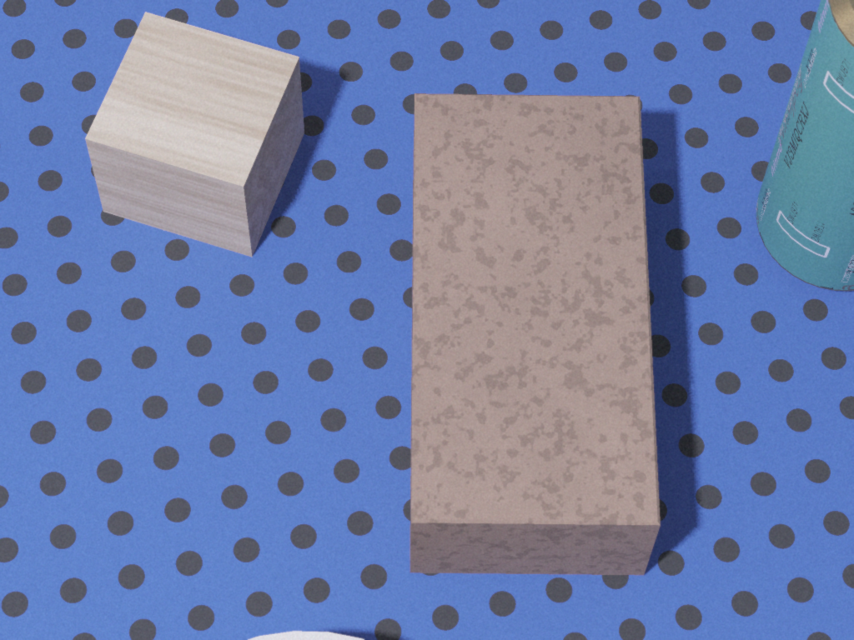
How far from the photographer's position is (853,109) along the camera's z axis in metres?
0.588

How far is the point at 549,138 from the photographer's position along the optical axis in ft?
2.140

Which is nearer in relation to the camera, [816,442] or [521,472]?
[521,472]

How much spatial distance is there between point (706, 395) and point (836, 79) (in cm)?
12.3

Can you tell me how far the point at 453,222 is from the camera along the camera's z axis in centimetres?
63.9

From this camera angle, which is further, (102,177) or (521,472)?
(102,177)

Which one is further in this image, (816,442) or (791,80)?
(791,80)

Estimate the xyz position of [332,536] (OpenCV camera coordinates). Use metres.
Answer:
(-0.029, 0.066, 0.641)

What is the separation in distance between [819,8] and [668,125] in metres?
0.124

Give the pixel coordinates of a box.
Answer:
(530, 337)

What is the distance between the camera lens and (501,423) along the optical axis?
0.610 meters

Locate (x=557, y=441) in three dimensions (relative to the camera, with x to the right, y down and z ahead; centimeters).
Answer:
(3.8, 3.5, 60.8)

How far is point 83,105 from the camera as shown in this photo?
70.7 cm

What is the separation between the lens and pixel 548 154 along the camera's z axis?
2.132 feet

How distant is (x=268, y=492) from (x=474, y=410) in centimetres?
7.7

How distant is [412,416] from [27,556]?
0.416ft

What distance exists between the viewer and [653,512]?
598 mm

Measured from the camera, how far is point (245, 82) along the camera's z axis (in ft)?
2.158
